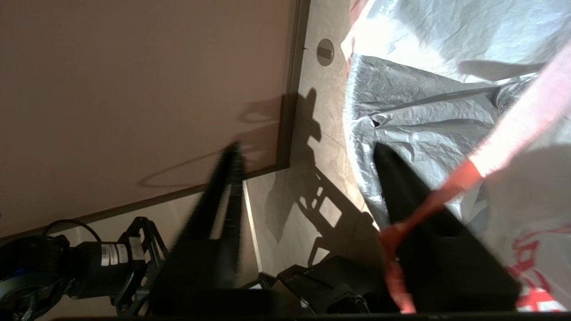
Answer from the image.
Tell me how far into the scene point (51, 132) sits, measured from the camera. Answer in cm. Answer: ~54 cm.
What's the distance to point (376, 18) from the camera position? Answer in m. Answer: ~0.21 m.
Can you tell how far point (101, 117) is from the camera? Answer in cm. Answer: ~57 cm.
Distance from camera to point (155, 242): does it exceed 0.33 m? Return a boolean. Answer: True
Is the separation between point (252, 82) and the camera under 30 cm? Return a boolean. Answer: False
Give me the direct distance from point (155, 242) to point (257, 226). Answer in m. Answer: ~0.74 m.
